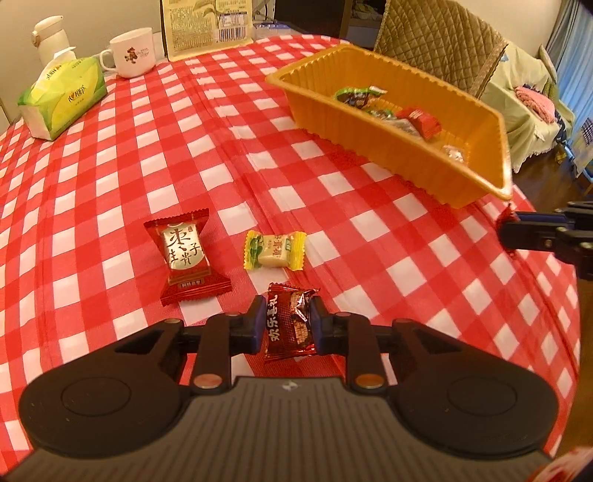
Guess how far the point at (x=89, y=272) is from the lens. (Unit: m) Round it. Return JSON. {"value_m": 0.19}
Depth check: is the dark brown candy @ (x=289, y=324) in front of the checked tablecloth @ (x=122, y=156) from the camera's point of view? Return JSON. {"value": true}
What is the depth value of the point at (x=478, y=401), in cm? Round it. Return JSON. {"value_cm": 4}
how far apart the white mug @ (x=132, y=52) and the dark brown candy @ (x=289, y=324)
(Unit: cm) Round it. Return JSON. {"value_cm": 50}
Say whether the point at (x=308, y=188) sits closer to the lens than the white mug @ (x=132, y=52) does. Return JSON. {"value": true}
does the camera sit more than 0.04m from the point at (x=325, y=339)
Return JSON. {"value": true}
